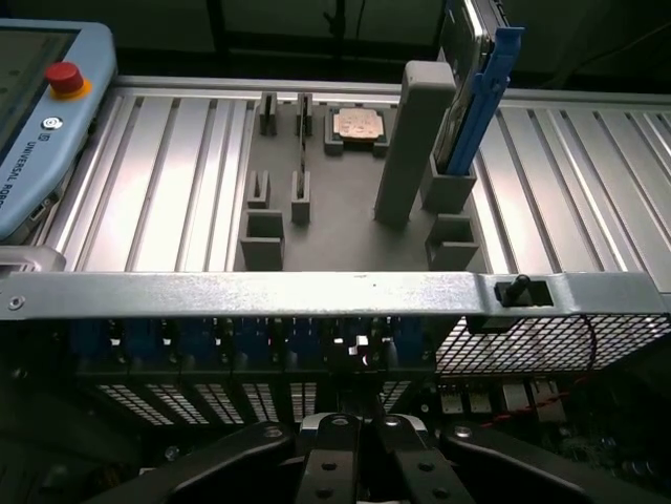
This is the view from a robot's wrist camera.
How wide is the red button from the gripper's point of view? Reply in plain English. The red button: about 28 mm.
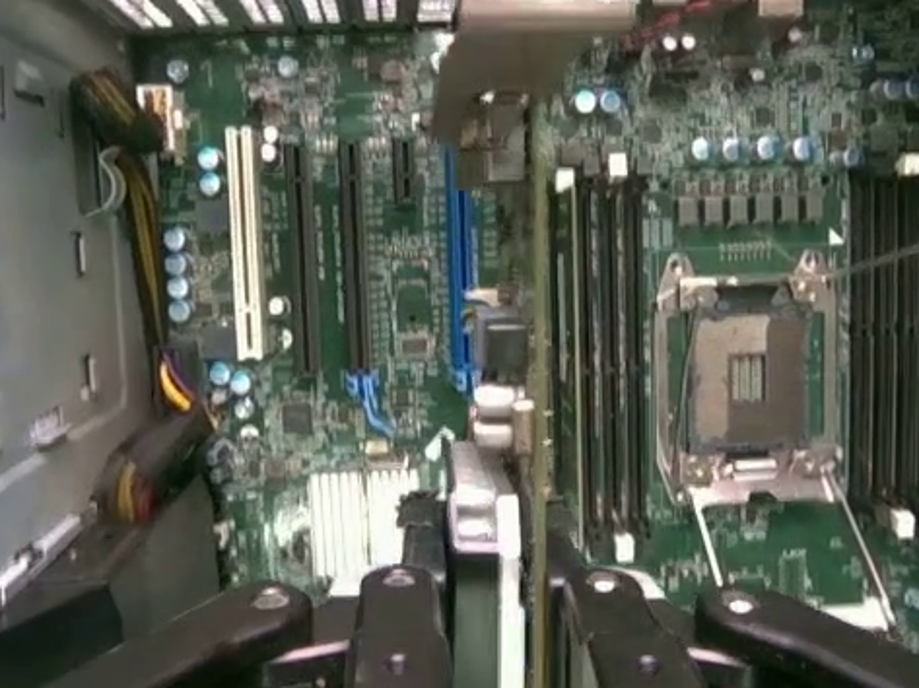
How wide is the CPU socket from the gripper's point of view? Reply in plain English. The CPU socket: about 77 mm.
